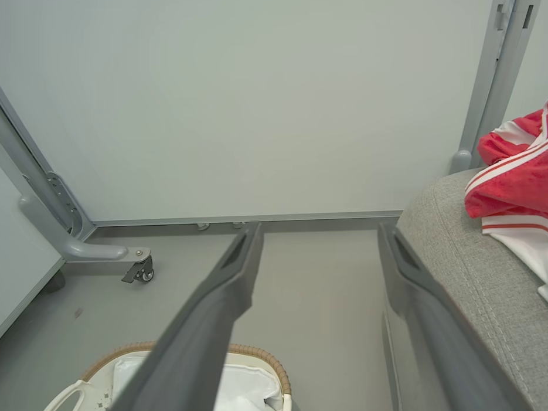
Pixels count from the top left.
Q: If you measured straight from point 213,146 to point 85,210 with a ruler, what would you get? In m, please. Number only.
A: 0.433
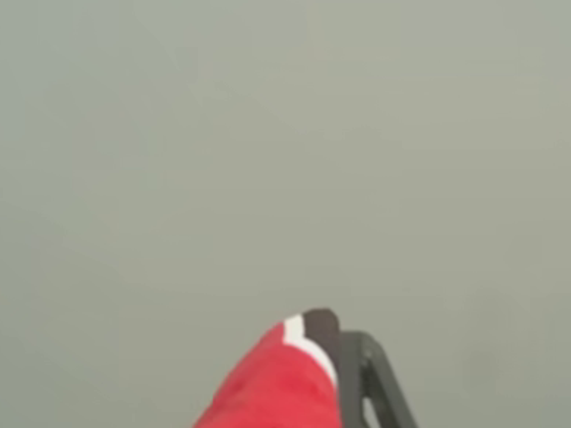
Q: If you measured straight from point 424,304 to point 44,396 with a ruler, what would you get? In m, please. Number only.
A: 0.361
